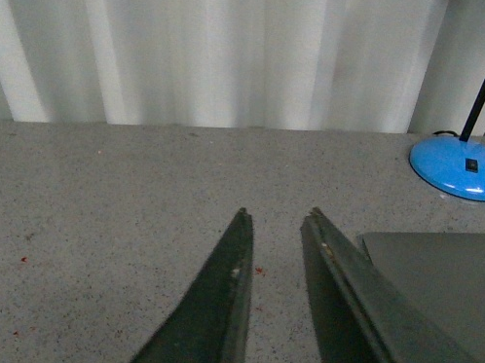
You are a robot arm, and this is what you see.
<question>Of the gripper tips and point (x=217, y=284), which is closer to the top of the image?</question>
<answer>the gripper tips</answer>
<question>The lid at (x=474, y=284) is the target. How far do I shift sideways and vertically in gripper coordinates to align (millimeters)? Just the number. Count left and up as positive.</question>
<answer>-227, -248</answer>
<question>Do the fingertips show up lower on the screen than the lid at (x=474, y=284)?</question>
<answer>no</answer>
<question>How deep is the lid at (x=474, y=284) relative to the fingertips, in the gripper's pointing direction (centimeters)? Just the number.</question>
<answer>18.4</answer>
